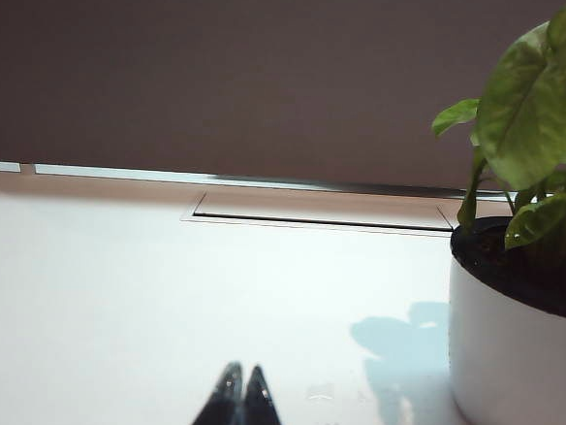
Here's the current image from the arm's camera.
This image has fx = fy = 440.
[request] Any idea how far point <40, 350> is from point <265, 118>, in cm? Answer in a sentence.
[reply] distance from point <40, 350> to point <265, 118> is roughly 44.4 cm
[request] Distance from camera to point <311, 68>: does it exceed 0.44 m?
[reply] yes
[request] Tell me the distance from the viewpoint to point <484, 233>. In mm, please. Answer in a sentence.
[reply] The camera sees point <484, 233> at a depth of 305 mm.
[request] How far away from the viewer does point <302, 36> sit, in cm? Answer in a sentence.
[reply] In this image, the depth of point <302, 36> is roughly 62.8 cm.
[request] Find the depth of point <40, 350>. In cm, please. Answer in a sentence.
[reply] From where the picture was taken, point <40, 350> is about 36.6 cm away.
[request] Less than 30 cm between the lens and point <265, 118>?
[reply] no
